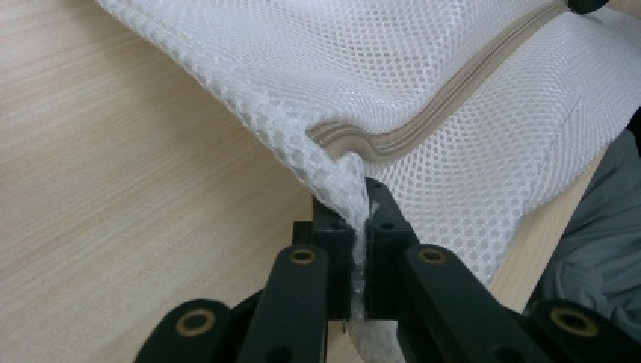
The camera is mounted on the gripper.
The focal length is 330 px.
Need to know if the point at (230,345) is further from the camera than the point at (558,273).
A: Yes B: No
B
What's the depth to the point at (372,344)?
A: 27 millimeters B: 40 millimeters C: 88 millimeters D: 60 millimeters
C
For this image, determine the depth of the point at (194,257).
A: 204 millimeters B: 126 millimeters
B
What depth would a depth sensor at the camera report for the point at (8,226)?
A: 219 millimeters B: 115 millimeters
B
